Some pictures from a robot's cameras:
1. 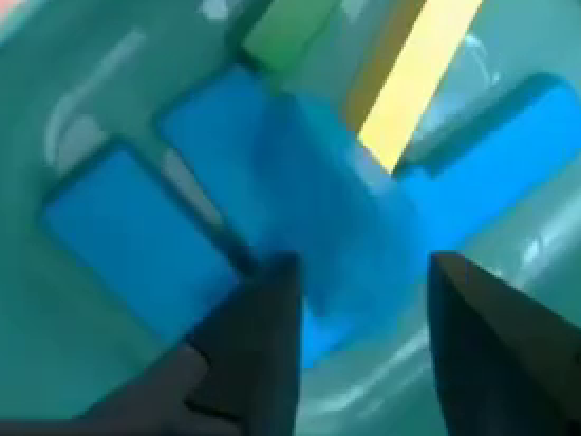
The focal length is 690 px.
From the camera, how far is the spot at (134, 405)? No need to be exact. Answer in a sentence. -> The camera is 6 centimeters from the spot at (134, 405).
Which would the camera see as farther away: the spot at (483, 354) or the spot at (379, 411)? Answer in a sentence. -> The more distant is the spot at (379, 411).
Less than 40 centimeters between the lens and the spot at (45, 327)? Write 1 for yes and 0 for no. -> 1
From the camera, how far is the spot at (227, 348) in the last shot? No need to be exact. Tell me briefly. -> Roughly 7 centimeters from the viewpoint.
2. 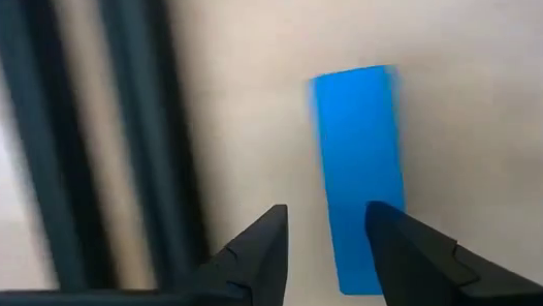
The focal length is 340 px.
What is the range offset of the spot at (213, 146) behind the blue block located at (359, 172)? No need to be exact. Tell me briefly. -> Looks like 3 centimeters.
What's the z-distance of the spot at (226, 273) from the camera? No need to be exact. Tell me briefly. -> 6 centimeters.
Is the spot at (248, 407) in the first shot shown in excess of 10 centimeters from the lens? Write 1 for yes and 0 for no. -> 0
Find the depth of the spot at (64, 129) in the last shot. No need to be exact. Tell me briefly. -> 14 centimeters or so.
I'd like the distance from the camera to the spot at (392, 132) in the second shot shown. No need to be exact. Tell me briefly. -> Roughly 10 centimeters.
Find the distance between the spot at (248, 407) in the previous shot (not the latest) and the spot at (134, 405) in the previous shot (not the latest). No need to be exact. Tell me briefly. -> Best guess: 1 centimeter.
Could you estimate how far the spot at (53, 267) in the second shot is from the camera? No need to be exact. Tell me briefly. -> Looks like 14 centimeters.
